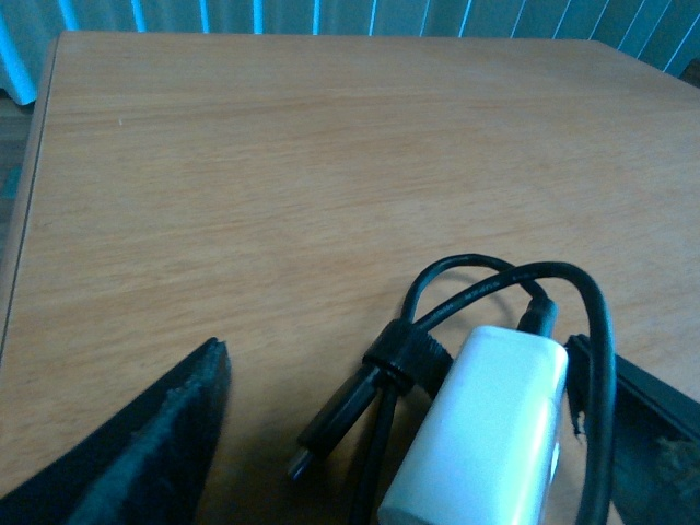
Query: Would you say the white charger at <481, 439> is left or right of the gripper? Reply in plain English.
Result: Confirmed: right.
